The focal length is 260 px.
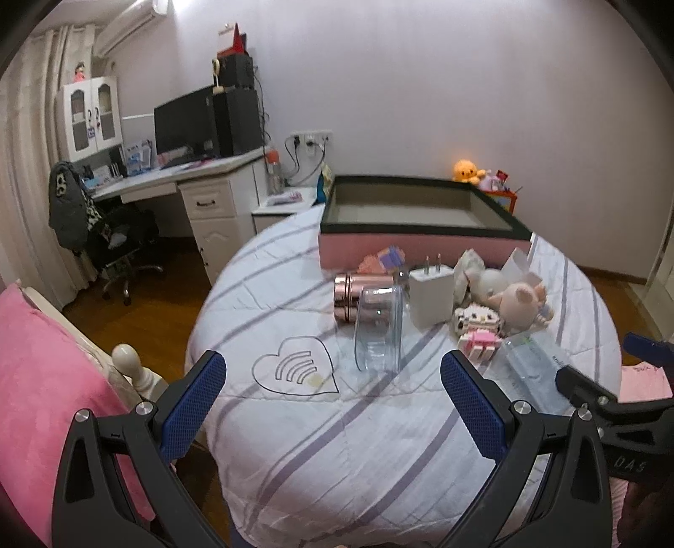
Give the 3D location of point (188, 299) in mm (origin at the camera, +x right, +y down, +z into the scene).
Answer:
(-866, 131, 1406)

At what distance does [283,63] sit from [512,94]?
4.420 feet

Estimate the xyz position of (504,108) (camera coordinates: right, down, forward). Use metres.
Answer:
(1.004, -0.980, 1.007)

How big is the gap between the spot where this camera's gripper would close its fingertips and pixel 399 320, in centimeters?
6.8

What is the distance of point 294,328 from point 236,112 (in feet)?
4.20

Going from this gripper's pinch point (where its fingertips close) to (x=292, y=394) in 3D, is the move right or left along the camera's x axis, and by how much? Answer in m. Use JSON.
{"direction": "left", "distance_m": 0.028}

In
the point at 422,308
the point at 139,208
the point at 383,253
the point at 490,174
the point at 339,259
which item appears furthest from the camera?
the point at 139,208

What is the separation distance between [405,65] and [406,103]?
0.24 m

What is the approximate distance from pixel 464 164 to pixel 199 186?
52.97 inches

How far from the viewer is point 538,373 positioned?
14.2 centimetres

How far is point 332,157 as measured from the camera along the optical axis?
1.41 m

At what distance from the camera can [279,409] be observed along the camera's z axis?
0.551 feet

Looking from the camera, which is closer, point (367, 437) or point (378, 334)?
point (367, 437)

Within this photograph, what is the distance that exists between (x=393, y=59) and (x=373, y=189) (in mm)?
1168

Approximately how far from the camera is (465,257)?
23.7cm

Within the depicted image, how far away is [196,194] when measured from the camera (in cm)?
108.7

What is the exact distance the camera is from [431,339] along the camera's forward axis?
214 millimetres

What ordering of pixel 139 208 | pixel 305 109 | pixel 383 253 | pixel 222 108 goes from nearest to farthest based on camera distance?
pixel 383 253 → pixel 222 108 → pixel 305 109 → pixel 139 208

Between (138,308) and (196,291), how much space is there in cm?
43.8

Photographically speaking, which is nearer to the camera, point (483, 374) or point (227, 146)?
point (483, 374)

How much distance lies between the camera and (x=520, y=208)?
1321 mm

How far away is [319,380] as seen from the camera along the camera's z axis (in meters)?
0.19

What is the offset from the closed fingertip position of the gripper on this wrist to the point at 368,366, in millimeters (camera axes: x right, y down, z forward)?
(30, 35, 65)

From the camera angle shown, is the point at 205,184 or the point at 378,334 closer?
the point at 378,334

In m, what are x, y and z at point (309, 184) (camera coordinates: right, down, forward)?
(-0.133, -0.570, 1.518)

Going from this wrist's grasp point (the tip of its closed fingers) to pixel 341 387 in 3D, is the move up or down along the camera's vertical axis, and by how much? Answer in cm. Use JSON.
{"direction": "down", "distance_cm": 4.6}

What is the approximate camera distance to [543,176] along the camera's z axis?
45.57 inches
